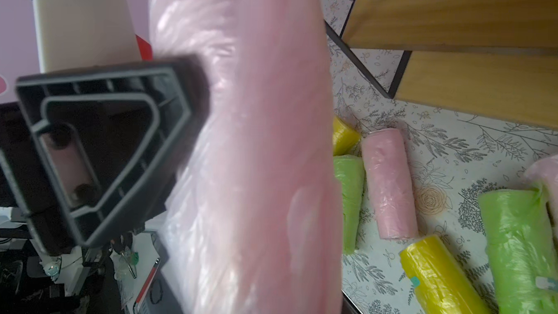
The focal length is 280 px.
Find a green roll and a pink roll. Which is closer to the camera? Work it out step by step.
Green roll: pixel (520, 246), depth ≈ 27.5 cm
Pink roll: pixel (388, 177), depth ≈ 37.6 cm
Depths: 27.5 < 37.6
Closer to the camera: green roll
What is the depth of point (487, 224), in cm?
30.2
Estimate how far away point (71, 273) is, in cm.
115.2
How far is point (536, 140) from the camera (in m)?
0.32
